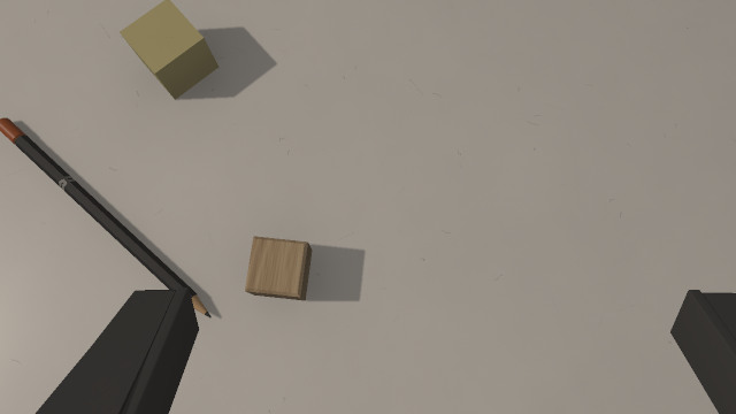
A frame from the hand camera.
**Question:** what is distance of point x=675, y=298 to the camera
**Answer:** 10.3 in.

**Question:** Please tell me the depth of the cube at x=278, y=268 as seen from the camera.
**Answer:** 9.4 in.

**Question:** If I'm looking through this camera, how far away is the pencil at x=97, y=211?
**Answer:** 10.3 in.

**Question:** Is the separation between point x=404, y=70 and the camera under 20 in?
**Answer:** Yes.

